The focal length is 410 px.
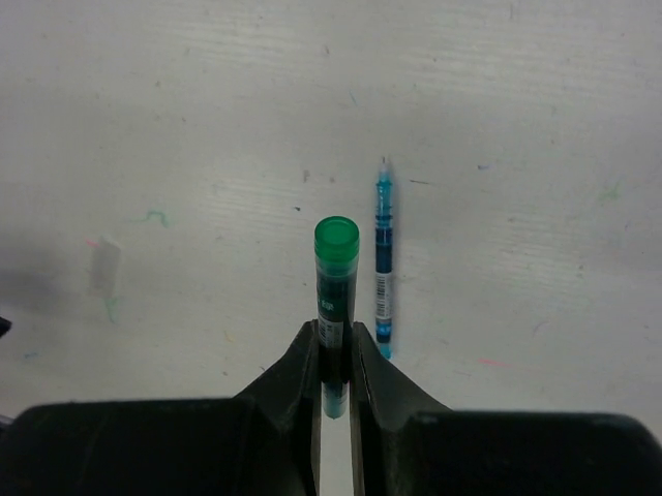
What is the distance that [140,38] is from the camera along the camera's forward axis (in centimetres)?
22.3

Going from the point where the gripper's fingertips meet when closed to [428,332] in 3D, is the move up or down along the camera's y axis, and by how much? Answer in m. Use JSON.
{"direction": "down", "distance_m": 0.029}

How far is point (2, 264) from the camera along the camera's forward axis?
31.1cm

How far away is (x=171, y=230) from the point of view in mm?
264

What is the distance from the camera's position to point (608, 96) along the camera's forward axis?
0.183 metres

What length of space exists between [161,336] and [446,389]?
205 millimetres

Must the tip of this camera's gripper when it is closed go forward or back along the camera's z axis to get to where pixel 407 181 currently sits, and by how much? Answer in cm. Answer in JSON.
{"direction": "forward", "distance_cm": 6.8}

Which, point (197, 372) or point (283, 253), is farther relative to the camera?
point (197, 372)

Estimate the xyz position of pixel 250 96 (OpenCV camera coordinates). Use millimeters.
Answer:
(-48, -86, 221)

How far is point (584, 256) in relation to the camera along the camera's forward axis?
21.0 cm

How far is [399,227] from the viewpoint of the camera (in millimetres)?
228

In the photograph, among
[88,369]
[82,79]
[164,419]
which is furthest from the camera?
[88,369]

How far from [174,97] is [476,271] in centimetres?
19.7

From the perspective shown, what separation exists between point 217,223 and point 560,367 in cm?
22.3

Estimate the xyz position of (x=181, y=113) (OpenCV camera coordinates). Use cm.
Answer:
(-9.1, -8.2, 23.3)

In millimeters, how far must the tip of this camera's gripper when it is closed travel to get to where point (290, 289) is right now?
114

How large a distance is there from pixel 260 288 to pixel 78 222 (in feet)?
0.454

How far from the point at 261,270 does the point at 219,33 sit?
0.135m

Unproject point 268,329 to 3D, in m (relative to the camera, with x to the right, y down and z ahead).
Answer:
(-0.048, 0.050, 0.274)

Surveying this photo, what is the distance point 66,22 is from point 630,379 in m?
0.381

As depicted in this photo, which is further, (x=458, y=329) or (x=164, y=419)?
(x=458, y=329)

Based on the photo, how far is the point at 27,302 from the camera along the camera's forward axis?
320 mm

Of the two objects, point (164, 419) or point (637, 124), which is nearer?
point (164, 419)

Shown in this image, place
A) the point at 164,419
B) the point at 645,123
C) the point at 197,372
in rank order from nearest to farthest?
1. the point at 164,419
2. the point at 645,123
3. the point at 197,372

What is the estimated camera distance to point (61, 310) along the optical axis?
0.315 m

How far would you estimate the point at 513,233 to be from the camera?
215 mm

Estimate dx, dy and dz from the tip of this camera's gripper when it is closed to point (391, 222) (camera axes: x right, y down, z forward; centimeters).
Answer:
(3.0, -3.5, 7.4)
